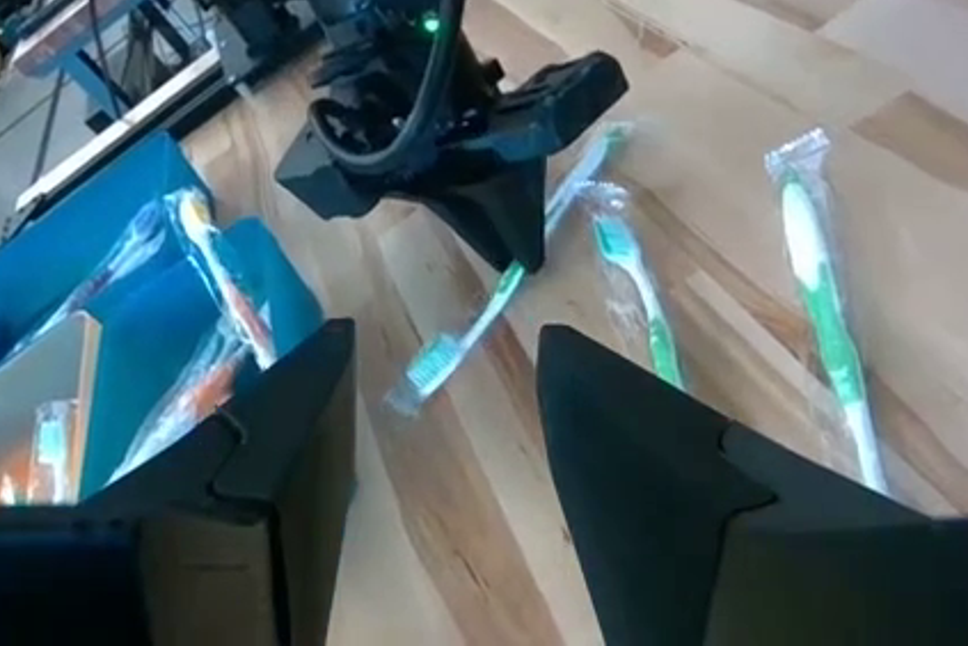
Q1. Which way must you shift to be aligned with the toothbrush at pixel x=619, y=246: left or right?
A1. right

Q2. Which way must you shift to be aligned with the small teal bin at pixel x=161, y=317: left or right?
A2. left

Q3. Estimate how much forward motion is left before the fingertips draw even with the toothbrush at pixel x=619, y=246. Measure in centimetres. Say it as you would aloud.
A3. twenty-four centimetres

